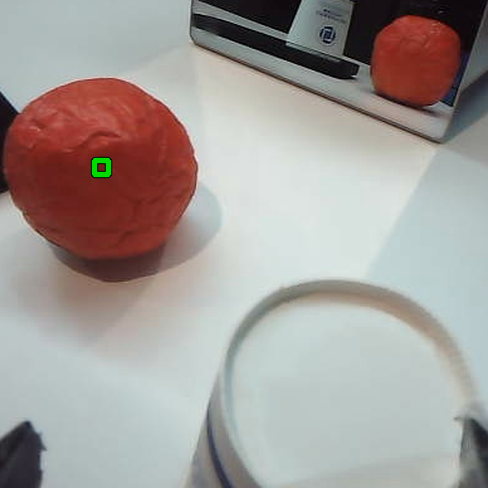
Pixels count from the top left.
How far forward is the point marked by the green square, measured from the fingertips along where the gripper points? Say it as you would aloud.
twelve centimetres
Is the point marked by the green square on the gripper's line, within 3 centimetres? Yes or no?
no
